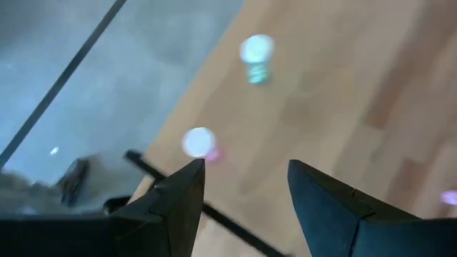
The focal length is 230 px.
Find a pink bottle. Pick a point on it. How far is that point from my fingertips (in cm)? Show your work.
Where the fingertips would meet: pixel (251, 171), depth ~ 11.0 cm
Pink bottle: pixel (200, 143), depth ~ 20.7 cm
Forward = object depth - fingertip depth = 20.7 - 11.0 = 9.7 cm
Right of the fingertips ~ -3.7 cm
Down from the fingertips ~ -0.8 cm
Total distance = sqrt(forward**2 + right**2 + down**2) = sqrt(9.7**2 + (-3.7)**2 + (-0.8)**2) = 10.4 cm
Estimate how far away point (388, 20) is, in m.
0.27
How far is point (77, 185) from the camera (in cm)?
136.3
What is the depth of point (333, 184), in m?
0.08
